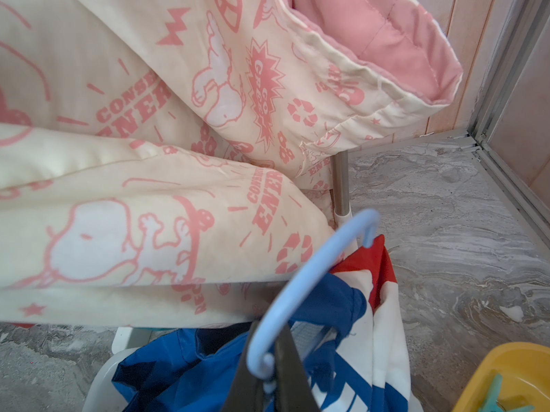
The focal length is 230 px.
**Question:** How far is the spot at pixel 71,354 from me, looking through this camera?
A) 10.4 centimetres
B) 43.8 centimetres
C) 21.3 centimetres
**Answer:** B

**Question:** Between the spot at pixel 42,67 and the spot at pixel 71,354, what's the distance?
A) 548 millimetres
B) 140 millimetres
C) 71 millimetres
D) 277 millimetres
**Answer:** A

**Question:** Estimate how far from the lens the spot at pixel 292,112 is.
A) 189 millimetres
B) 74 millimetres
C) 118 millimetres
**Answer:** A

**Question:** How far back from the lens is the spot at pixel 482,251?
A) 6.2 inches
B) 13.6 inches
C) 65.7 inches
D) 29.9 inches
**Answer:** B

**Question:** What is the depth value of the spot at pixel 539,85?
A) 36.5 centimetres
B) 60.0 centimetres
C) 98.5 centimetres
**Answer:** A

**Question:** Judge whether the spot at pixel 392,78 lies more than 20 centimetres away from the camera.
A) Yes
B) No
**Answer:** B

